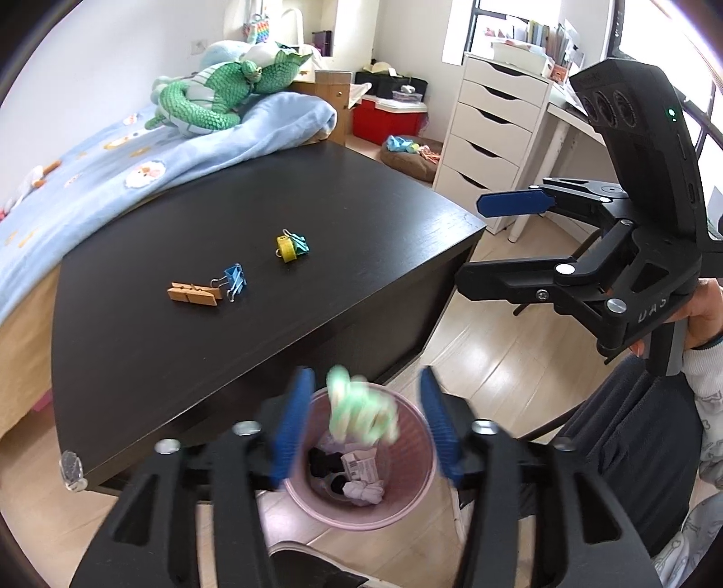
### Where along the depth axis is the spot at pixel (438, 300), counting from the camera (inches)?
Roughly 18.8 in.

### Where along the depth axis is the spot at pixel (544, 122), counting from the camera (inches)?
Roughly 25.2 in.

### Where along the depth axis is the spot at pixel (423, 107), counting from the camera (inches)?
Roughly 54.8 in.

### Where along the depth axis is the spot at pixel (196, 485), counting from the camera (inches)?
Roughly 2.4 in.

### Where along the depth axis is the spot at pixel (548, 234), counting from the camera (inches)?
Roughly 45.5 in.

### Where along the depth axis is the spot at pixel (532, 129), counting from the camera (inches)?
Roughly 26.6 in.

